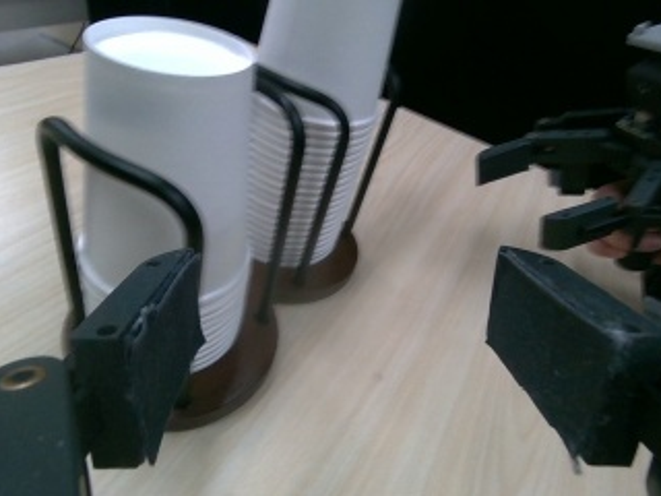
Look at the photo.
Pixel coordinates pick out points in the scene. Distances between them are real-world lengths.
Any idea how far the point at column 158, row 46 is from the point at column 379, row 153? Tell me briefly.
It comes to 16.3 centimetres.

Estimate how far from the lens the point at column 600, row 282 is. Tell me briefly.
Looks like 38.4 centimetres.

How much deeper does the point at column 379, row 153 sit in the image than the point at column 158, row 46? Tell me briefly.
Estimated 13.8 centimetres.

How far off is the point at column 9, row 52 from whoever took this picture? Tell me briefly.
Estimated at 155.8 centimetres.

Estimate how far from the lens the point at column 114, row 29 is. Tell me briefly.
It's 14.5 centimetres away.

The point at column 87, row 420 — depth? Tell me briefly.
Maybe 6.7 centimetres.

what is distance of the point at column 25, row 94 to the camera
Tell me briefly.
About 38.3 centimetres.

